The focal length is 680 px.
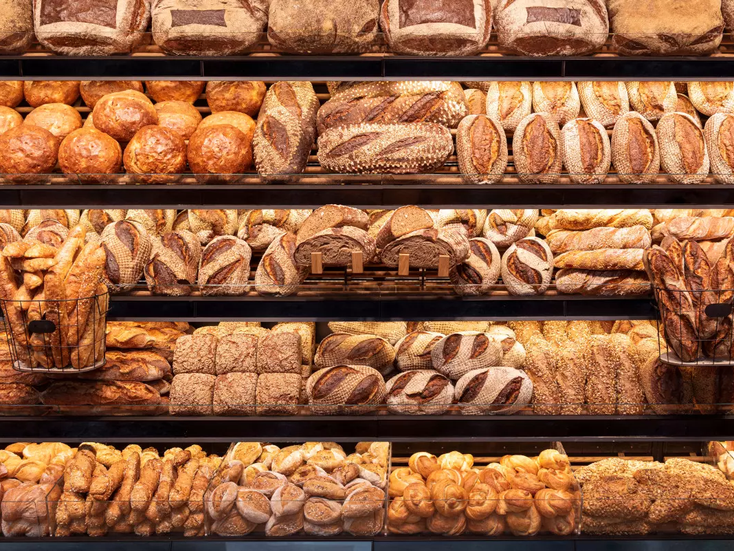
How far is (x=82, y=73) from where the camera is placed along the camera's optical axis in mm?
2810

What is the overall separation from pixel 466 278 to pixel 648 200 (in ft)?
2.61

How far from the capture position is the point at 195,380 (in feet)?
8.98

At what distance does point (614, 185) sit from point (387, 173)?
921mm

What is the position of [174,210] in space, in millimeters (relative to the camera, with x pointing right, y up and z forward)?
(-900, 305, 3205)

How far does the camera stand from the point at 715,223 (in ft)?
8.56

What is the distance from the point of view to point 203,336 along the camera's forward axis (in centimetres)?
285

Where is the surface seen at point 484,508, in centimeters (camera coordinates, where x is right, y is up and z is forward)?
(43, -85, 250)

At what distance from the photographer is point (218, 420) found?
105 inches

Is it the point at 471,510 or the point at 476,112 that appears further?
the point at 476,112

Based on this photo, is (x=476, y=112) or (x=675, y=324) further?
(x=476, y=112)

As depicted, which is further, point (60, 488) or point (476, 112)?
point (476, 112)

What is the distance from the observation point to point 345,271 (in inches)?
112

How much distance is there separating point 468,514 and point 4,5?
109 inches

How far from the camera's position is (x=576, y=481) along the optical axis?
2.56 meters

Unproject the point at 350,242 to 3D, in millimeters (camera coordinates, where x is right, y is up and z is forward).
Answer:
(-65, 127, 2642)

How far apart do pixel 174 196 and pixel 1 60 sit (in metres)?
0.92

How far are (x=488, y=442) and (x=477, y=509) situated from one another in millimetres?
502

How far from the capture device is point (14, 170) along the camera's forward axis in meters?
2.87

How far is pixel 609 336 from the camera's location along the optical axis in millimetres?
2977

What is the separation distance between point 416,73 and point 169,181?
3.61 ft
